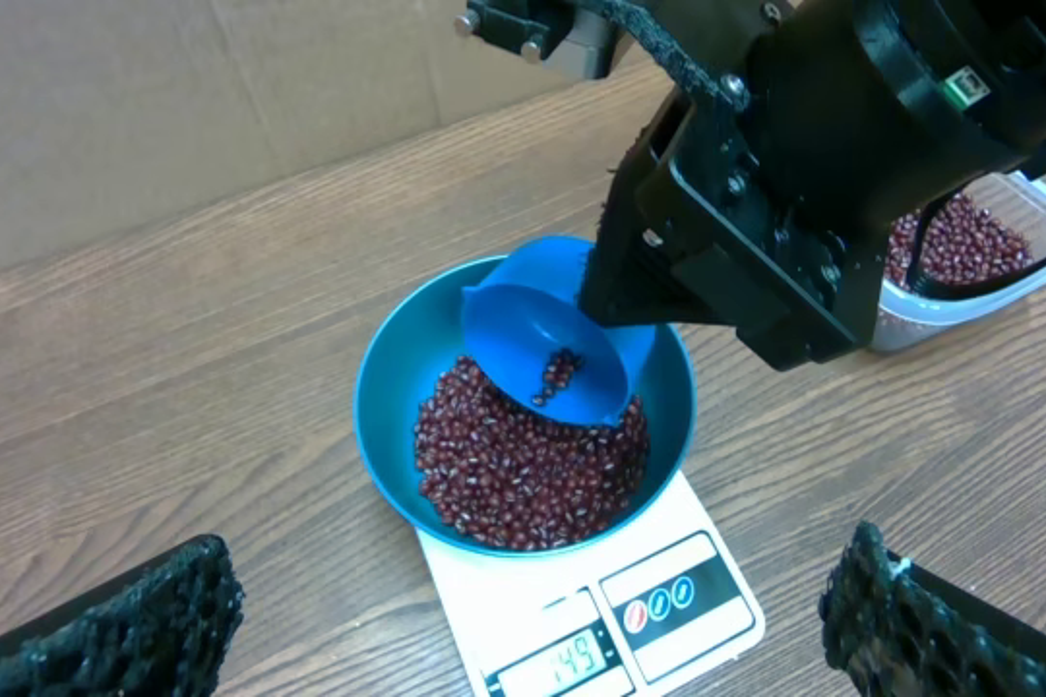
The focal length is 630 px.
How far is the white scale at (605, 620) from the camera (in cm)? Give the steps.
Physical span ≈ 15.6 cm
Opposite edges: (454, 634), (737, 568)
Span in the image = √((737 − 454)² + (634 − 568)²) = 291 px
Distance from the camera = focal length × physical span ÷ span in the image = 630 × 15.6 ÷ 291 = 33.8 cm
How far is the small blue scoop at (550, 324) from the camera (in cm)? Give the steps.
Physical span ≈ 8.8 cm
Opposite edges: (502, 262), (619, 414)
Span in the image = √((619 − 502)² + (414 − 262)²) = 192 px
Distance from the camera = focal length × physical span ÷ span in the image = 630 × 8.8 ÷ 192 = 28.9 cm
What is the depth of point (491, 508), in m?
0.323
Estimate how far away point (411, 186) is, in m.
0.538
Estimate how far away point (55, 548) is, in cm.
37.5
